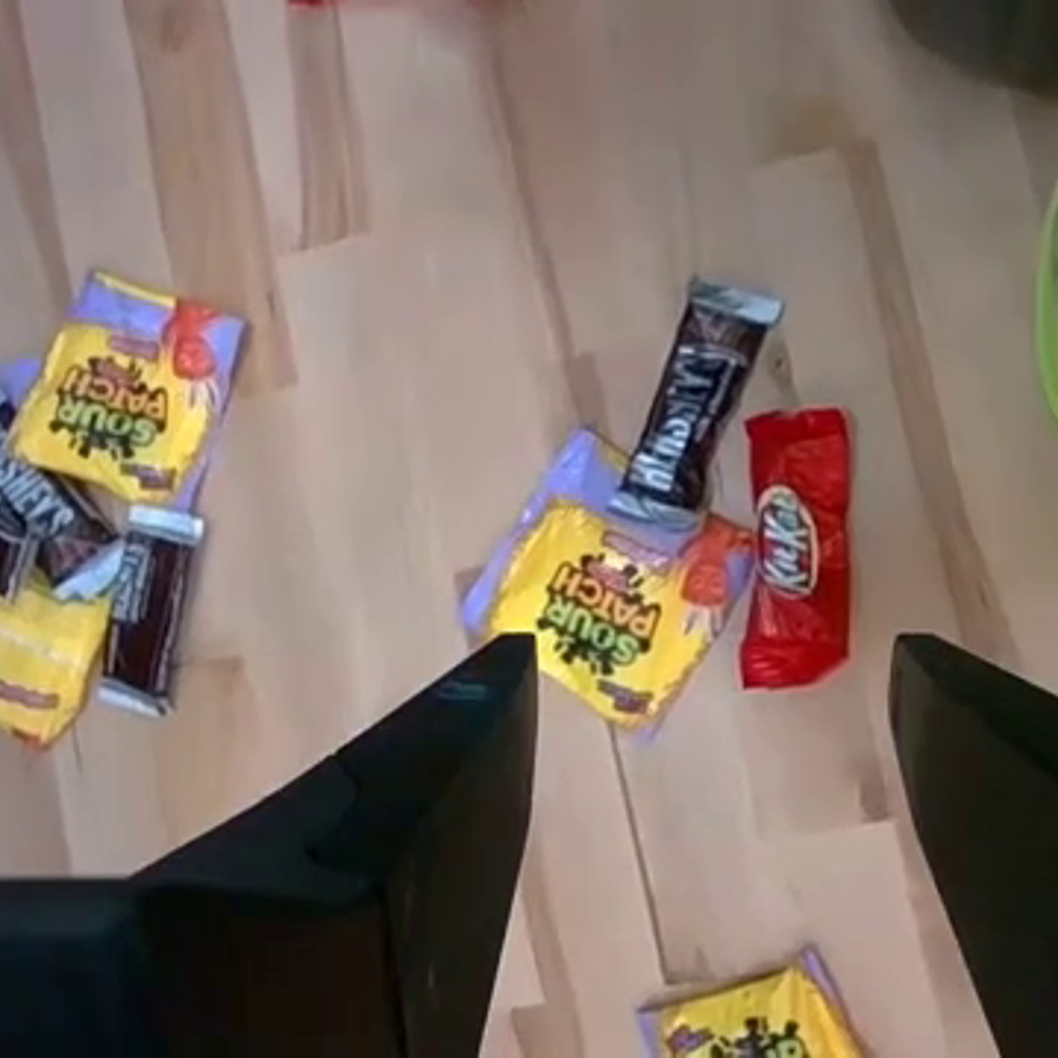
Someone named the side of the yellow packet at 127,401 that the red candy bar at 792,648 is on and got it wrong. Which side did they name, left or right?
=> left
If y increases upward from the bottom of the image, is the y of the red candy bar minus the y of the yellow packet at 127,401 negative or positive?
=> negative
For someone opposite the camera, to bring the yellow packet at 127,401 closer to the red candy bar, should I say move it to your left or right?
=> left
